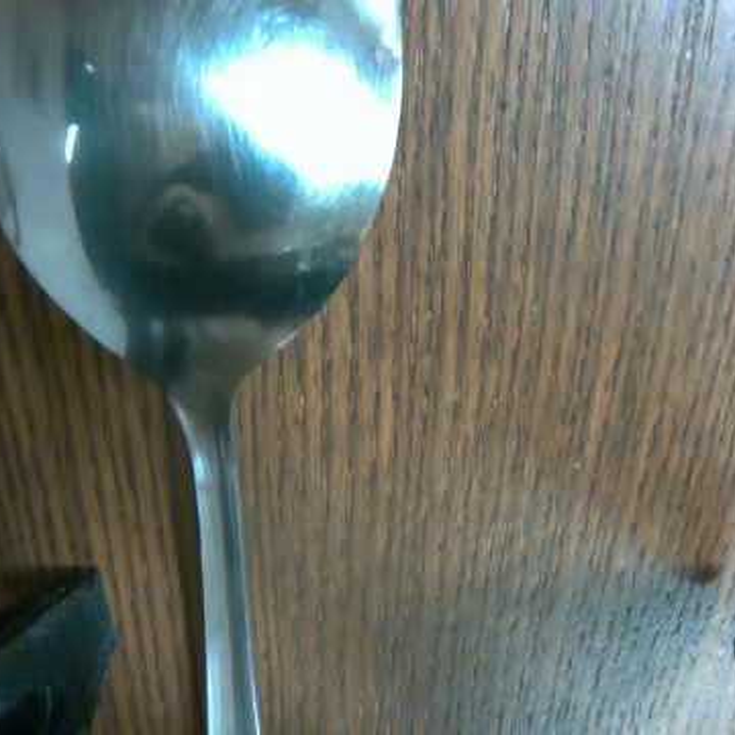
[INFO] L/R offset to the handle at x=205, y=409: 0.03m left
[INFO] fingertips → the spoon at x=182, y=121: 0.07m
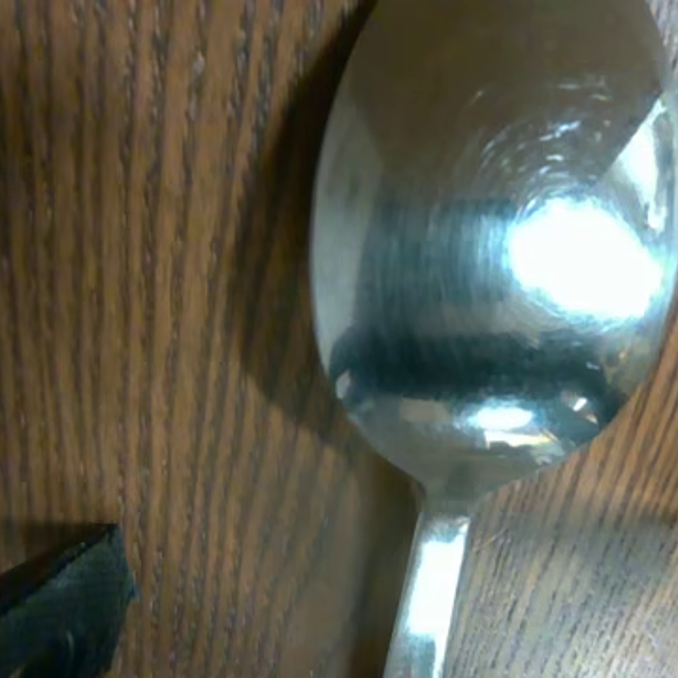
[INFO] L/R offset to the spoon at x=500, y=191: 0.01m right
